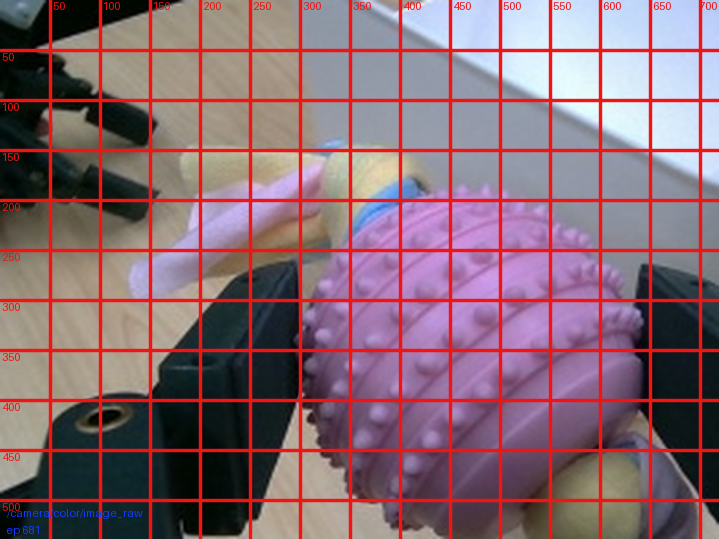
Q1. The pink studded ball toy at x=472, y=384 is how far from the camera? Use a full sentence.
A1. The pink studded ball toy at x=472, y=384 lies at roughly 3in from the camera.

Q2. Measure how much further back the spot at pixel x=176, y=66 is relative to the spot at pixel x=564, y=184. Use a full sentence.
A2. The depth of the spot at pixel x=176, y=66 exceeds that of the spot at pixel x=564, y=184 by 12in.

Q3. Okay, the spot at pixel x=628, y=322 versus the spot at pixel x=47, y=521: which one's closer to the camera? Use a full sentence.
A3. Of the spot at pixel x=628, y=322 and the spot at pixel x=47, y=521, the lower depth value goes to the spot at pixel x=47, y=521.

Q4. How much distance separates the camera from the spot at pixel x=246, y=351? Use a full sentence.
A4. Looking through the camera, the spot at pixel x=246, y=351 is about 3in away.

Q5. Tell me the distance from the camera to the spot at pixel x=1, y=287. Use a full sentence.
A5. The distance from the camera to the spot at pixel x=1, y=287 comes out to 14in.

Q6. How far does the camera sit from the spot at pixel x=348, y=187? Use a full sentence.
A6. In camera coordinates, the spot at pixel x=348, y=187 has a depth of 5in.

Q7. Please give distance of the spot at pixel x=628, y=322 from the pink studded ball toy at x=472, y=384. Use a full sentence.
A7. The estimated distance from the pink studded ball toy at x=472, y=384 to the spot at pixel x=628, y=322 is 1in.

